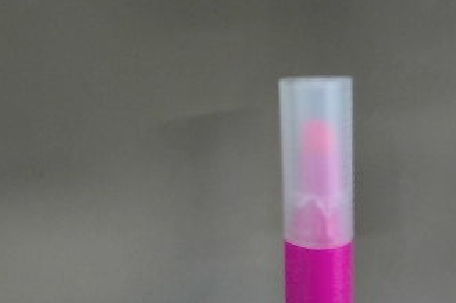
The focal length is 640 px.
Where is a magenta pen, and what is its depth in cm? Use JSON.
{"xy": [314, 104], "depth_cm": 13.8}
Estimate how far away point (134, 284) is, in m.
0.181
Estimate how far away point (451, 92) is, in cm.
16.4
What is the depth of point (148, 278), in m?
0.181
